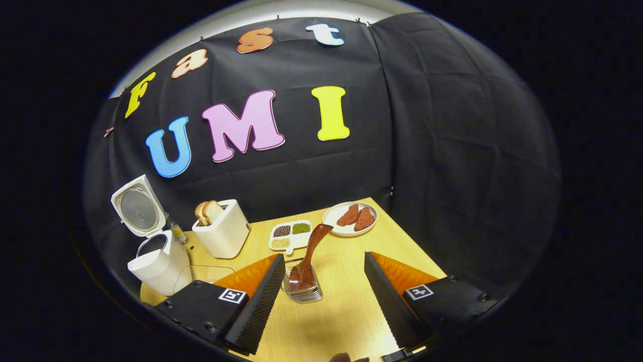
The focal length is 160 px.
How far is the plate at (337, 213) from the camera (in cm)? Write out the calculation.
Actual size ≈ 19.5 cm
Edges: (322, 219), (377, 219)
Size in pixels = 377 - 322 = 55 px
Distance from the camera = focal length × actual size / size in pixels = 160 × 19.5 / 55 = 56.7 cm
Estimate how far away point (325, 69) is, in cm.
61.2
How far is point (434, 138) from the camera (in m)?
0.576
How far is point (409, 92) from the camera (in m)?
0.604
